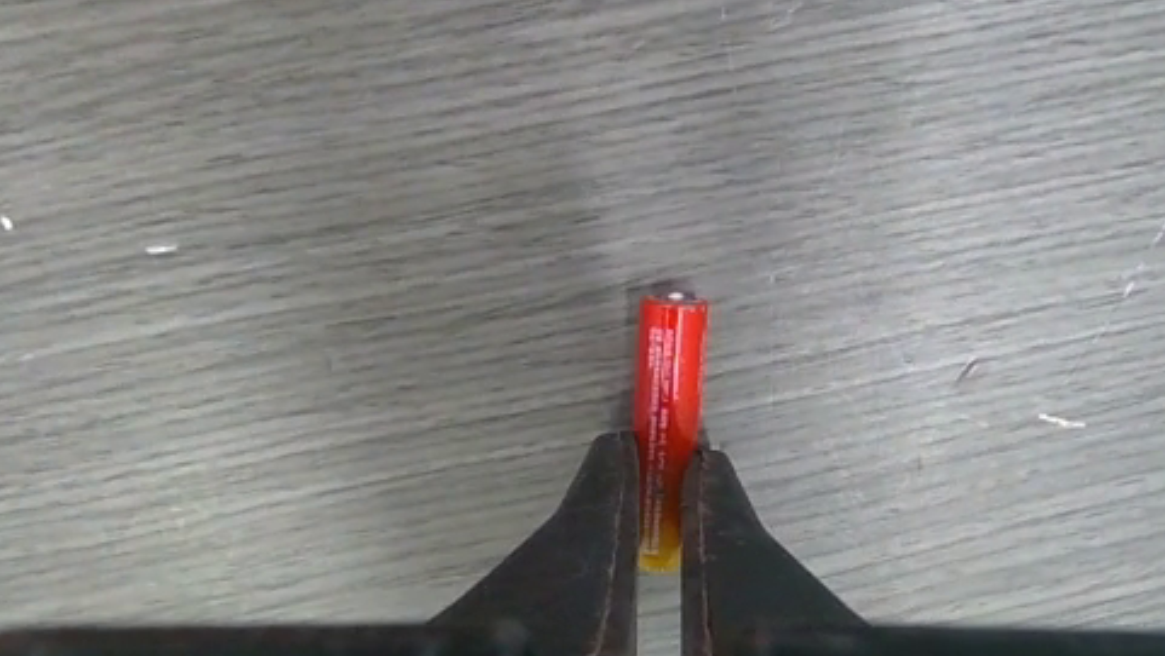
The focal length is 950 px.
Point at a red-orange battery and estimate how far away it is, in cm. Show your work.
Pixel: (669, 352)
Edges: (658, 570), (673, 292)
Span in the image = √((673 - 658)² + (570 - 292)²) = 278 px
Real span ≈ 4.3 cm
Depth = focal length · real span / span in the image = 950 · 4.3 / 278 = 14.7 cm
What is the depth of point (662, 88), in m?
0.14
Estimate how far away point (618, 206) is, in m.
0.14
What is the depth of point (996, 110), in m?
0.14
